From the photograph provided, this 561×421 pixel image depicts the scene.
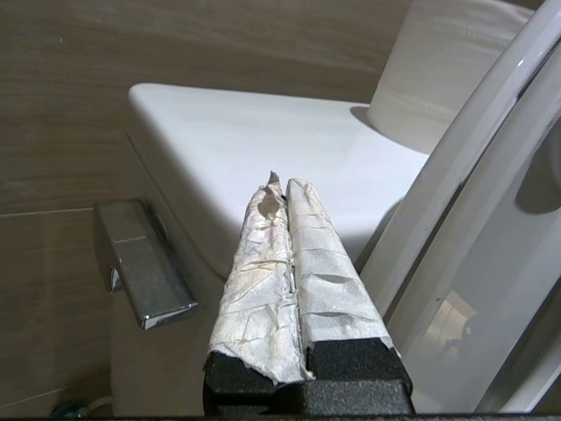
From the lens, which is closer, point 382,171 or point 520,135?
point 520,135

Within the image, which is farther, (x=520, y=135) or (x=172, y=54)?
(x=172, y=54)

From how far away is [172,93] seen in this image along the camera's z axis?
250mm

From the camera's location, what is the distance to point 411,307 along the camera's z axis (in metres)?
0.157

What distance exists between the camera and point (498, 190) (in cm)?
14.5

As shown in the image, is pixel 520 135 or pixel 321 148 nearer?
pixel 520 135

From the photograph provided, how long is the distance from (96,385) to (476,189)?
60.6 cm

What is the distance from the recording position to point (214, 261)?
165 millimetres

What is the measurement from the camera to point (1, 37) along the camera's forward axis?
263 mm

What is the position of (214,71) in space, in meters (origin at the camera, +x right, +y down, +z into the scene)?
(-0.067, -0.141, 0.376)

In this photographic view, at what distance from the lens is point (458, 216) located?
14.8cm

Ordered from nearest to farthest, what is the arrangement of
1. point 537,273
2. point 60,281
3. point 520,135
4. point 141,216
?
point 520,135
point 537,273
point 141,216
point 60,281

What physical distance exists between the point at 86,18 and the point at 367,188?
261 millimetres

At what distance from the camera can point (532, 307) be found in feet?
0.597

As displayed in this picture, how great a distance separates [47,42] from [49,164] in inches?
4.31

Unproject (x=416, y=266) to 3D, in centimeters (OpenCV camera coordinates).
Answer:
(5.4, 2.3, 15.5)

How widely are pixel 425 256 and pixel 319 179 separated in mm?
64

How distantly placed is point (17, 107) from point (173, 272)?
0.740 ft

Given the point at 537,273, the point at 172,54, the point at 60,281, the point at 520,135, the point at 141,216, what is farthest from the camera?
the point at 60,281

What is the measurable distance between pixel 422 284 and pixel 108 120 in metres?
0.312

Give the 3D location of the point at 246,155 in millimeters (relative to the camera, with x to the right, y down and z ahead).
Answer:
(-18, -28, 195)

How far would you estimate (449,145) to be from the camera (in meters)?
0.148

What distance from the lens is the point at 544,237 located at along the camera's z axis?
17.1cm
